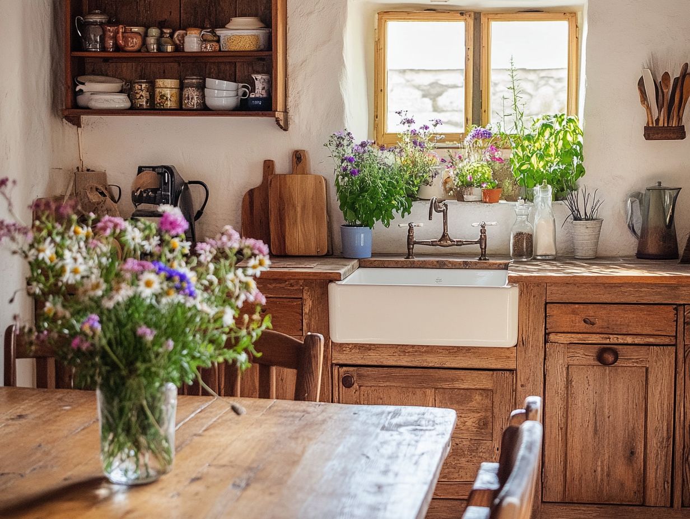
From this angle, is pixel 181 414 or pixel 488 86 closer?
pixel 181 414

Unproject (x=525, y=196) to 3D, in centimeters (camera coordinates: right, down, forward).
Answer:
(76, -27, 348)

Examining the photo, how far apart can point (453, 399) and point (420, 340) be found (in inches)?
9.3

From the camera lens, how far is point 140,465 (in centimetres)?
132

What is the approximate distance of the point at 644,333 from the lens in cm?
278

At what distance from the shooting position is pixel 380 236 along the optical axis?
11.7 feet

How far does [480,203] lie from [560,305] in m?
0.77

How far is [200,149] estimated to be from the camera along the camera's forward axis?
355cm

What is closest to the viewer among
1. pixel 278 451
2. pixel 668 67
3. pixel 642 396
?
pixel 278 451

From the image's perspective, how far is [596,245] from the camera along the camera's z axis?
3.33m

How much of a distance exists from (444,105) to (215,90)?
1.04 m

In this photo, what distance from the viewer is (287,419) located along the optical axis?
1.70m

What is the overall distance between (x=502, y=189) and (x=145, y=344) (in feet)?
8.37

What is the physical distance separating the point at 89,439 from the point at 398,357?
1.51 meters

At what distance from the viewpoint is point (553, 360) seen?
112 inches

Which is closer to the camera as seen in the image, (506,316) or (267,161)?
(506,316)

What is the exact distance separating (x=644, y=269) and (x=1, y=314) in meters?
2.32

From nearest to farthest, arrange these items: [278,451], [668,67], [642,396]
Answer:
1. [278,451]
2. [642,396]
3. [668,67]

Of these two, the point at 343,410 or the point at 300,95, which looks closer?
the point at 343,410

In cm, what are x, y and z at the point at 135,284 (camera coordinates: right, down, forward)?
(-31, 4, 123)

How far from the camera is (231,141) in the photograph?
11.6 feet

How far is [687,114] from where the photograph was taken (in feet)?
10.9

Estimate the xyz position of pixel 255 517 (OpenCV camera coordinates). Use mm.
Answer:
(-131, 379, 1209)
